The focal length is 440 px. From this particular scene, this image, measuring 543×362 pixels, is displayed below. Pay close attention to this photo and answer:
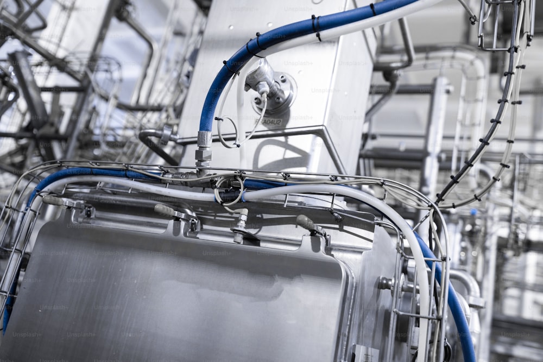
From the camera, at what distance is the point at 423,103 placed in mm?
6172

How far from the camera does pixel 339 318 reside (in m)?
0.91

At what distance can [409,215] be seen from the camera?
2648mm

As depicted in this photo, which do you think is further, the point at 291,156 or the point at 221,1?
the point at 221,1

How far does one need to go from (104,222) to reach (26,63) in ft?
8.47

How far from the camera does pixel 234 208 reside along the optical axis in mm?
1177

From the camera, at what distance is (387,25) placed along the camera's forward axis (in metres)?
2.17

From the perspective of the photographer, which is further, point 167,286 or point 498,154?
point 498,154

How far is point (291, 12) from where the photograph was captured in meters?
1.44

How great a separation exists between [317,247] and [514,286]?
556 centimetres

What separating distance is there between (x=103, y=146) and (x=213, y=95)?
7.79 feet

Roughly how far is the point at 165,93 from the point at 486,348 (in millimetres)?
3293

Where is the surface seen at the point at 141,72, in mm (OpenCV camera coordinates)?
(-1375, -1143, 4613)

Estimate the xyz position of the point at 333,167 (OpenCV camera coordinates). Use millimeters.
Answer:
(193, -41, 1366)

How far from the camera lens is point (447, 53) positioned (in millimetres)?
2885

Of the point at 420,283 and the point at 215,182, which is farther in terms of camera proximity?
the point at 215,182

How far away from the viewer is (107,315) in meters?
1.09

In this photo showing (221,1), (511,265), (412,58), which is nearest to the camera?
(221,1)

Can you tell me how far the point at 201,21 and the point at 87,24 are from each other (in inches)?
112

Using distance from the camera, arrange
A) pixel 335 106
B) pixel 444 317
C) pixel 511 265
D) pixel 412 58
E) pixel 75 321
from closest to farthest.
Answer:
pixel 444 317
pixel 75 321
pixel 335 106
pixel 412 58
pixel 511 265

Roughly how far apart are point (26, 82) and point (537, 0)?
11.5 feet

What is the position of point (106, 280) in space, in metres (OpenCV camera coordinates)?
(-0.43, 0.26, 1.13)

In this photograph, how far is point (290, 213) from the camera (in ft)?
3.69
